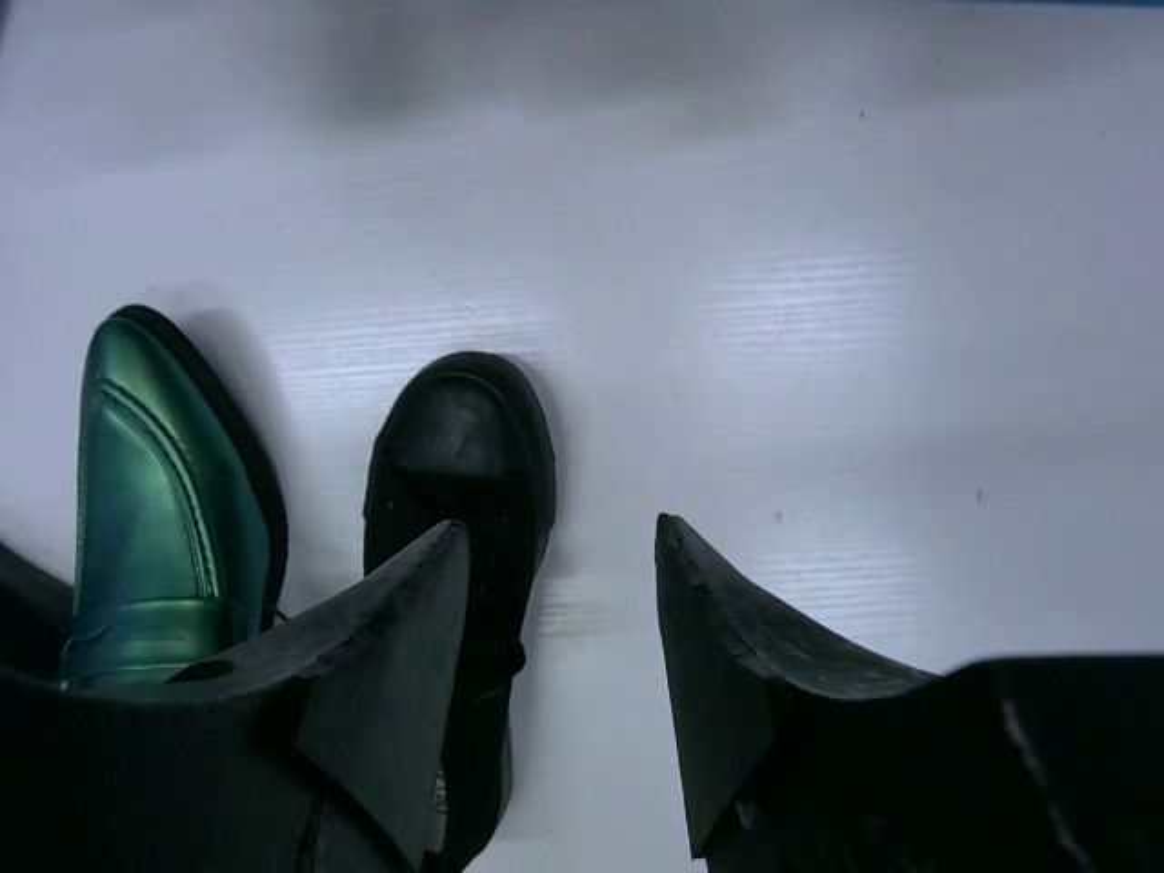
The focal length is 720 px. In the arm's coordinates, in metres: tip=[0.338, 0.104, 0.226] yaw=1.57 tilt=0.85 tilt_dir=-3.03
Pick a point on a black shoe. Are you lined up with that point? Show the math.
Black shoe: pixel (462, 453)
Going straight down, the gripper lands at: (632, 467)
Offset right in the image ~ -0.070 m
Offset up in the image ~ 0.009 m
Image right, in the arm's axes = (cos(yaw), sin(yaw)) = (cos(1.57), sin(1.57)) = (0.001, 1.000)
Image up, in the arm's axes = (-sin(yaw), cos(yaw)) = (-1.000, 0.001)
Move = offset right * image right + offset up * image up = -0.070 * (0.001, 1.000) + 0.009 * (-1.000, 0.001) = (-0.009, -0.070) m
Goal = tip + move = (0.338, 0.104) + (-0.009, -0.070) = (0.329, 0.034) m
Distance to move = sqrt((-0.009)**2 + (-0.070)**2) = 0.071 m
Lined up (within 0.02 m)? 0.071 >= 0.02, so no
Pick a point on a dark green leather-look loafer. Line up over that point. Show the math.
Dark green leather-look loafer: pixel (179, 501)
Going straight down, the gripper lands at: (632, 467)
Offset right in the image ~ -0.200 m
Offset up in the image ~ -0.010 m
Image right, in the arm's axes = (cos(yaw), sin(yaw)) = (cos(1.57), sin(1.57)) = (0.001, 1.000)
Image up, in the arm's axes = (-sin(yaw), cos(yaw)) = (-1.000, 0.001)
Move = offset right * image right + offset up * image up = -0.200 * (0.001, 1.000) + (-0.010) * (-1.000, 0.001) = (0.010, -0.200) m
Goal = tip + move = (0.338, 0.104) + (0.010, -0.200) = (0.348, -0.096) m
Distance to move = sqrt(0.010**2 + (-0.200)**2) = 0.200 m
Lined up before moving (within 0.02 m)? 0.200 >= 0.02, so no
